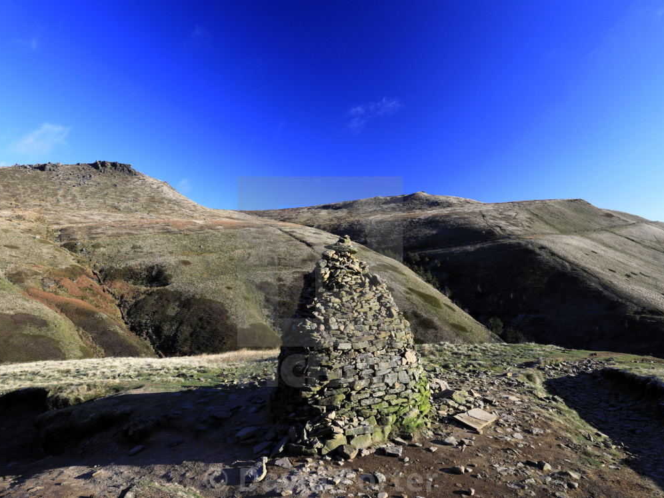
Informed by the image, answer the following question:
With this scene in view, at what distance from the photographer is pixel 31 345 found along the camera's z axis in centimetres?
3482

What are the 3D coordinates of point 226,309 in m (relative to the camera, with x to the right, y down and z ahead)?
(-18.32, 10.46, 51.82)

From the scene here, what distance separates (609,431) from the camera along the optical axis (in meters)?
13.7

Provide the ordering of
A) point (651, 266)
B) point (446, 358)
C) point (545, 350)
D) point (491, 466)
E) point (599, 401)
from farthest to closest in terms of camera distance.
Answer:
1. point (651, 266)
2. point (545, 350)
3. point (446, 358)
4. point (599, 401)
5. point (491, 466)

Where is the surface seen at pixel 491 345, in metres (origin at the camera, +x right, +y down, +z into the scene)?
(15.51, 9.56, 30.56)

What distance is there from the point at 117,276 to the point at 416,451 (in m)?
68.4

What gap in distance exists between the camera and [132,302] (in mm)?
53427

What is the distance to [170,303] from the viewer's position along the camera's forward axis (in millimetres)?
52414

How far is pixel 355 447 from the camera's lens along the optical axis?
32.2 ft

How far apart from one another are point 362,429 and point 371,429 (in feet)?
1.15

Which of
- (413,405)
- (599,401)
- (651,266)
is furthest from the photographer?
(651,266)

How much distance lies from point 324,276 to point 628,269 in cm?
9606

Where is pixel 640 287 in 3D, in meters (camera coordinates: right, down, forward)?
(64.13, 8.09, 66.28)

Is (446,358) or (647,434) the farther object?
(446,358)

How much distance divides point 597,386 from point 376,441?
17113 mm

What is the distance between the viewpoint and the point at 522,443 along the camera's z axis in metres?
10.9

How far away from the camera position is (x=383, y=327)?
471 inches

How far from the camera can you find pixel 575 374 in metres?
21.0

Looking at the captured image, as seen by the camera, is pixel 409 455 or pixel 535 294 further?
pixel 535 294

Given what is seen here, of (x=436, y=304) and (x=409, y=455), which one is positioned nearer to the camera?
(x=409, y=455)

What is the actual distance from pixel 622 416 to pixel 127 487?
21026 mm

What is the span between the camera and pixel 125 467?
9.79 metres

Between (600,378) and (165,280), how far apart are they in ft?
209
